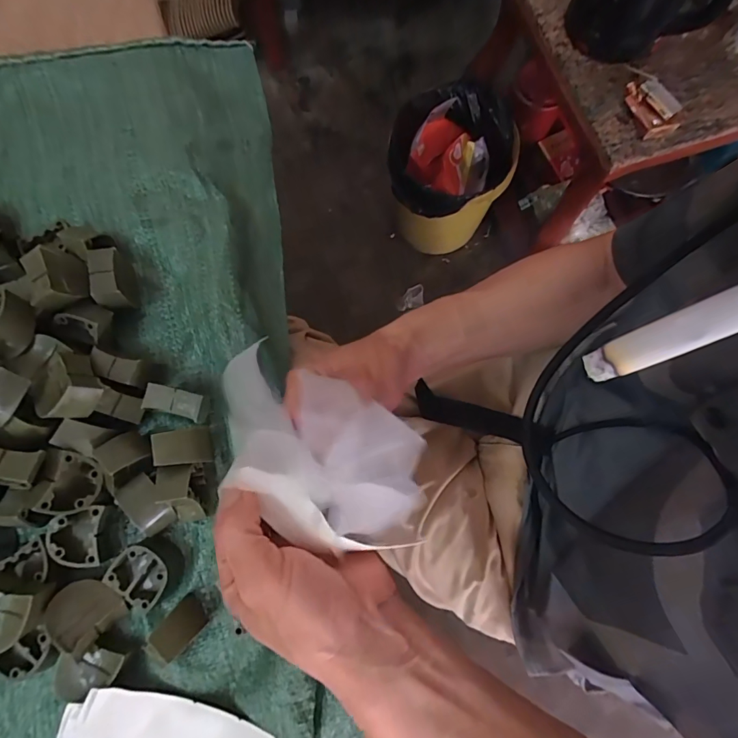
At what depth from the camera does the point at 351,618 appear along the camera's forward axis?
0.230m

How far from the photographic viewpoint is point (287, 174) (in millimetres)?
1147

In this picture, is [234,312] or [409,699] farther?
[234,312]

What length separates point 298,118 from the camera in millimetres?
1333

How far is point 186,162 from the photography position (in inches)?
16.14

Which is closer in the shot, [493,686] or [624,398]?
[493,686]

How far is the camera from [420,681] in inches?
9.22

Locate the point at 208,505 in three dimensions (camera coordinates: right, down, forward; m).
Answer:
(-0.129, 0.110, 0.350)

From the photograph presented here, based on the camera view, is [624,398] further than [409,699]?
Yes

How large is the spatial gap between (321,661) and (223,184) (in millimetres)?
397

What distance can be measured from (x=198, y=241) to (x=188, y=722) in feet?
1.249

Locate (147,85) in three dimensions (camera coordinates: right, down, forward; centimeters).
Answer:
(-21.3, -27.1, 41.7)

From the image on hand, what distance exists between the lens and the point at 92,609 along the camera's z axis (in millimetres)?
319

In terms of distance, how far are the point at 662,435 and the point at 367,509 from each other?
0.753 feet

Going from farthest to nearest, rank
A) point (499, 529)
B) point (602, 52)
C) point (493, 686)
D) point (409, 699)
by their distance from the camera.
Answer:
point (602, 52) → point (499, 529) → point (493, 686) → point (409, 699)

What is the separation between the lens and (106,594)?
32.8 cm

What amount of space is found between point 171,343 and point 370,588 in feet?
0.876

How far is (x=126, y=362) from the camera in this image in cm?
34.1

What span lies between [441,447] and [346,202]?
3.220ft

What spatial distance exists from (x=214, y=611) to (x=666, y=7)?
970 millimetres

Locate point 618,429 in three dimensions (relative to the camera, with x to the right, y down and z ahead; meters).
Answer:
(0.203, 0.049, 0.354)

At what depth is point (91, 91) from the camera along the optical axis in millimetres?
414

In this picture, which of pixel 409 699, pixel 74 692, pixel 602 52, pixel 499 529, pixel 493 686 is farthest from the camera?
pixel 602 52
